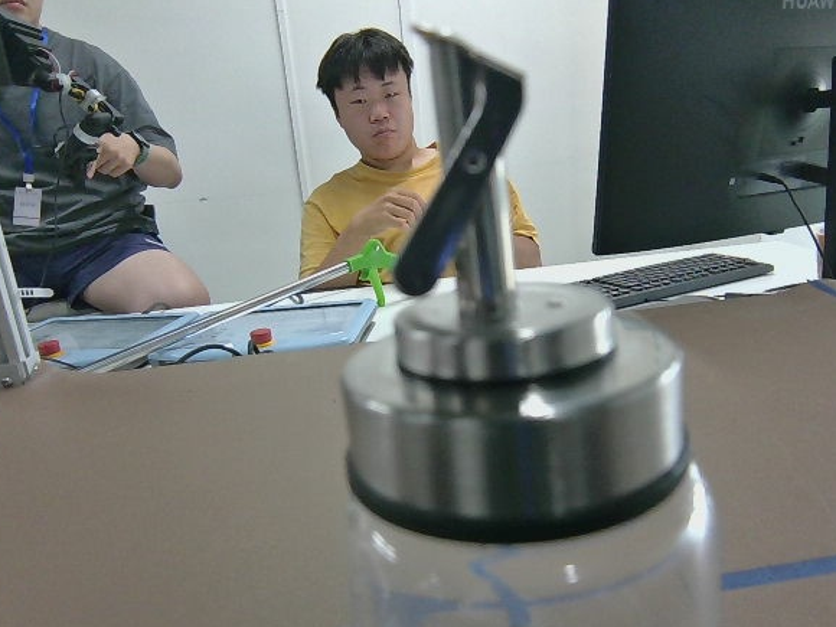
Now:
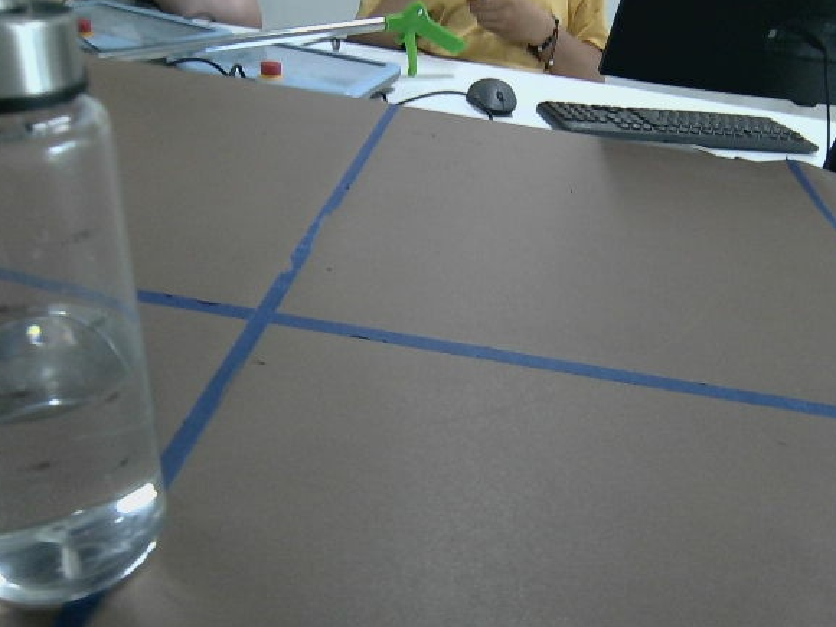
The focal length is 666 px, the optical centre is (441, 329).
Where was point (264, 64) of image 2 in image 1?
[254, 334]
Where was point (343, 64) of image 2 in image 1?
[319, 313]
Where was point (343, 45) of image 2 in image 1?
[305, 296]
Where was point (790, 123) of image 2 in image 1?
[736, 252]
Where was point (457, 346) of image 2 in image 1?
[735, 575]
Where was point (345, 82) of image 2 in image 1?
[334, 330]
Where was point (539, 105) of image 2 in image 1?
hidden
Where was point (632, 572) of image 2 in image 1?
out of view
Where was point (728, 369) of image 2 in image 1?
out of view
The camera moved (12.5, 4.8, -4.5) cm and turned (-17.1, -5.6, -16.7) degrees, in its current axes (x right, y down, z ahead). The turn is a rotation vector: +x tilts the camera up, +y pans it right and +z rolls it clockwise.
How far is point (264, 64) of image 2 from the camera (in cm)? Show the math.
Same point in image 1: (254, 334)
Lens distortion: small
Without the rotation = (254, 334) rotated by (17.1, 5.6, 16.7) degrees = (350, 87)
Parallax in x = 350 − 264 = 86 px
Pixels from centre = 350 − 441 = -91 px
Depth = (focal length × move right − pixels from centre × move ahead) / parallax = (666 × 12.5 − (-91) × (-4.5)) / 86 = (8325 − 409.5) / 86 = 7915.5 / 86 = 92.0 cm
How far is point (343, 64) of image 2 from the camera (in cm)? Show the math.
Same point in image 1: (319, 313)
Lens distortion: small
Without the rotation = (319, 313) rotated by (17.1, 5.6, 16.7) degrees = (420, 83)
Parallax in x = 420 − 343 = 77 px
Pixels from centre = 420 − 441 = -21 px
Depth = (focal length × move right − pixels from centre × move ahead) / parallax = (666 × 12.5 − (-21) × (-4.5)) / 77 = (8325 − 94.5) / 77 = 8230.5 / 77 = 106.9 cm
